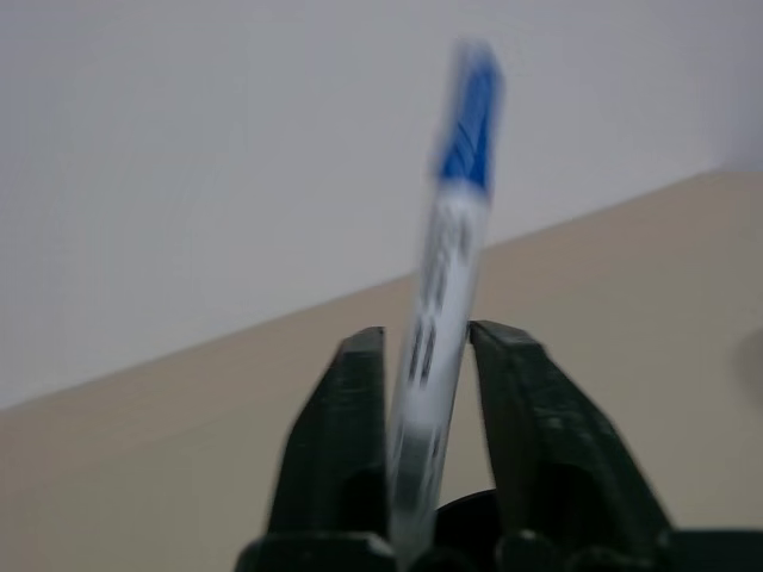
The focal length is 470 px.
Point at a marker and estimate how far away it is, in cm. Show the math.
Location: (433, 346)
Edges: (415, 302), (469, 311)
Apparent size = sqrt((469 - 415)^2 + (311 - 302)^2) = 55 px
Physical size: about 1.2 cm
Distance from the camera = focal length * physical size / apparent size = 470 * 1.2 / 55 = 10.3 cm
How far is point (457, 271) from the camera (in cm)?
10.0
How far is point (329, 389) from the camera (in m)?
0.075
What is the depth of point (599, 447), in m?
0.065
